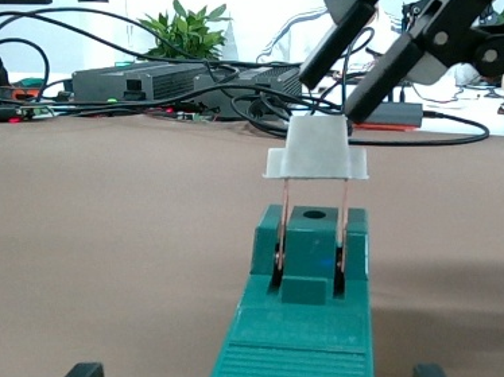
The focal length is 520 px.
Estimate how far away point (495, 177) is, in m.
0.441
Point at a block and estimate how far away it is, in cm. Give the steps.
Location: (293, 352)
Edge pixels: (219, 352), (374, 361)
Size in the image = √((374 - 219)² + (361 - 352)²) = 155 px
Actual size ≈ 4.4 cm
Distance from the camera = focal length · actual size / size in the image = 520 · 4.4 / 155 = 14.8 cm
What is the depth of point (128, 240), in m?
0.296
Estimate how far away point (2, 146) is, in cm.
52.0
